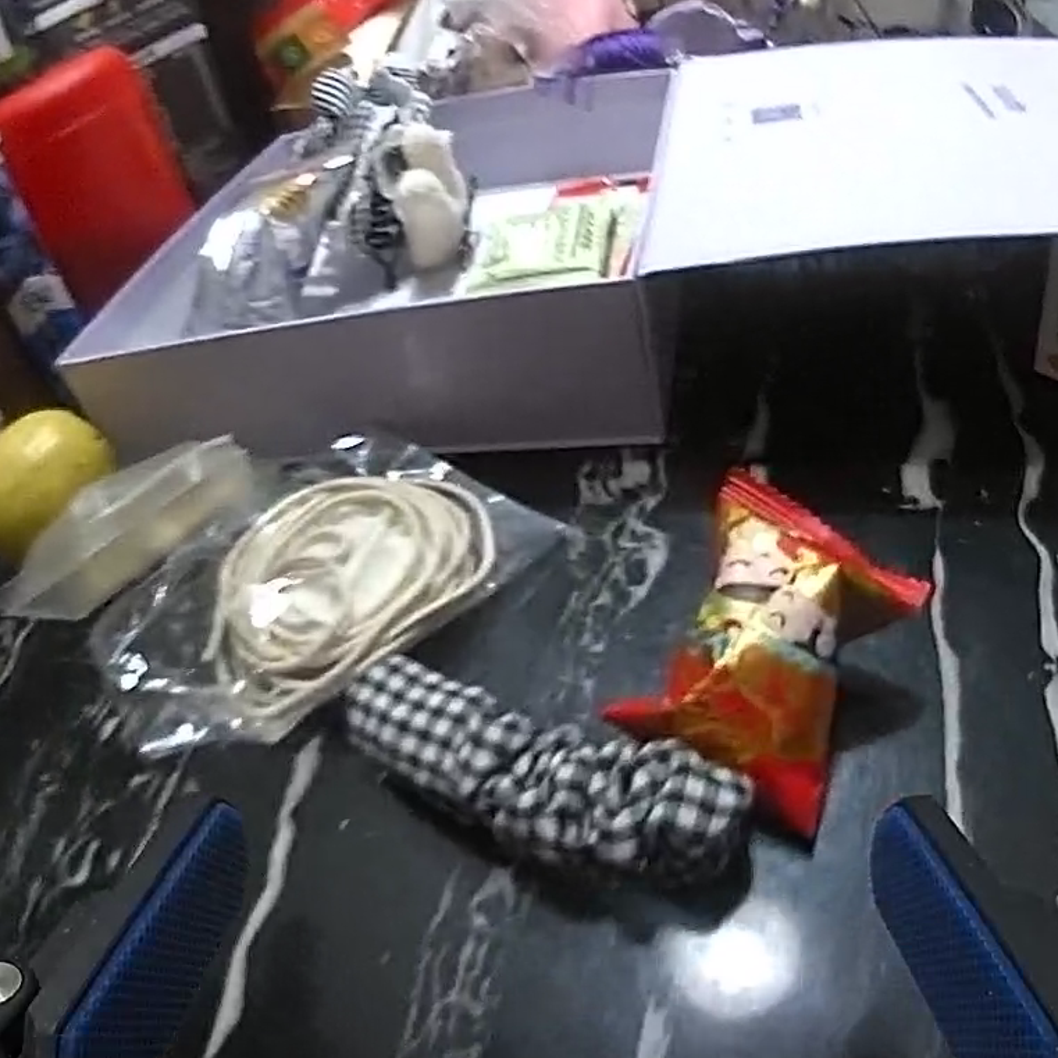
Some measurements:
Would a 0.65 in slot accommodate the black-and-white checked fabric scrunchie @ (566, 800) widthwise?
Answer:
no
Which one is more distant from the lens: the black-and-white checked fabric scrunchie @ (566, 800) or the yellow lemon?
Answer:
the yellow lemon
